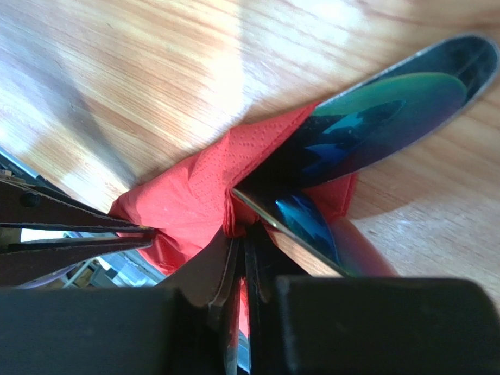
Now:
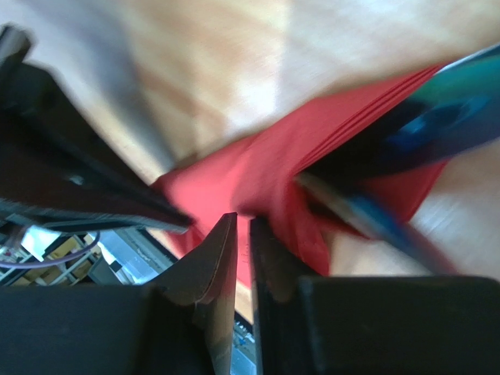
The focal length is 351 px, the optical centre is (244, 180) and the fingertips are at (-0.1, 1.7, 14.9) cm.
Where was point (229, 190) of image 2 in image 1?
[181, 205]
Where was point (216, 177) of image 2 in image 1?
[168, 194]
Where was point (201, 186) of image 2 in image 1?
[157, 203]
